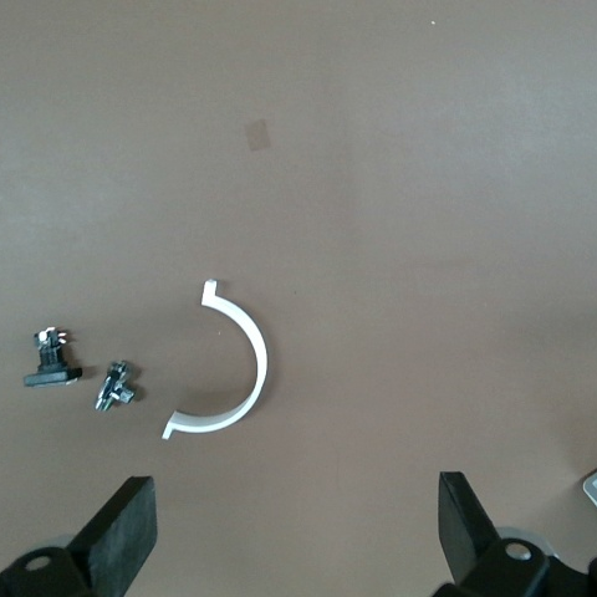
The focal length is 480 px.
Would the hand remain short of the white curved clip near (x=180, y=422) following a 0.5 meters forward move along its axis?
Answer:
no
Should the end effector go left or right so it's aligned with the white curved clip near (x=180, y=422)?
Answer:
left
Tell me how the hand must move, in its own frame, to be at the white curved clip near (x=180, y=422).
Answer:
left: 0.164 meters / down: 0.110 meters / forward: 0.387 meters
